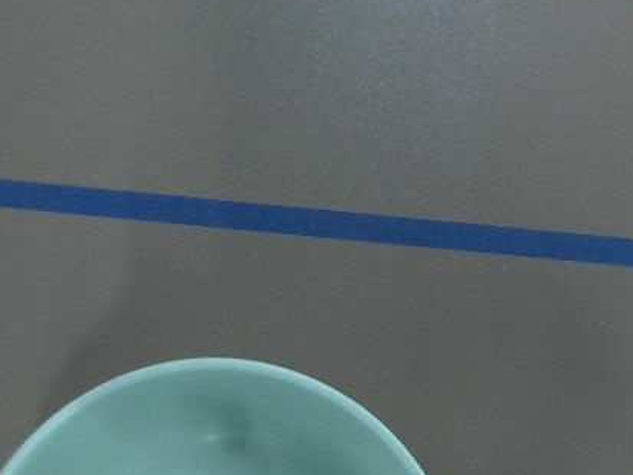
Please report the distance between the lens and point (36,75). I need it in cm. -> about 26.2 centimeters
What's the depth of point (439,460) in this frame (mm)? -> about 238 millimeters
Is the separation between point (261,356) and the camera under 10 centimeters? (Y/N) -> N
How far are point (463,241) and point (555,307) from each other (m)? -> about 0.040 meters
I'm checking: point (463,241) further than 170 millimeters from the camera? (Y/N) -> Y
